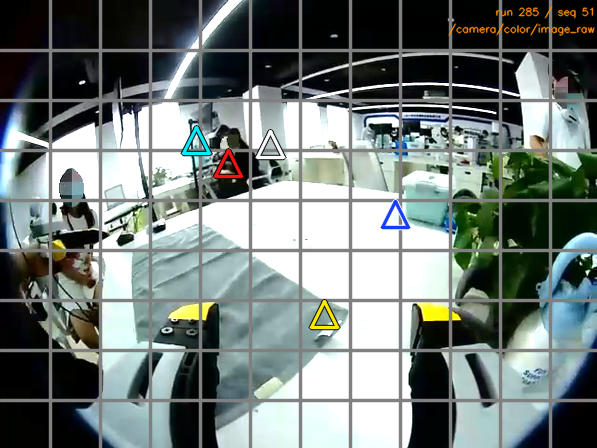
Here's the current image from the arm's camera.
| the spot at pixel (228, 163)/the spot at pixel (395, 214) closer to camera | the spot at pixel (395, 214) |
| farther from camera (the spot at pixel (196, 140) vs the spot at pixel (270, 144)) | the spot at pixel (270, 144) |
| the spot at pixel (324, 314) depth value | 29 cm |
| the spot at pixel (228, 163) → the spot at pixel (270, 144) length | 241 cm |
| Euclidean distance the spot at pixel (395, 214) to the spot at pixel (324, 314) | 49 cm |
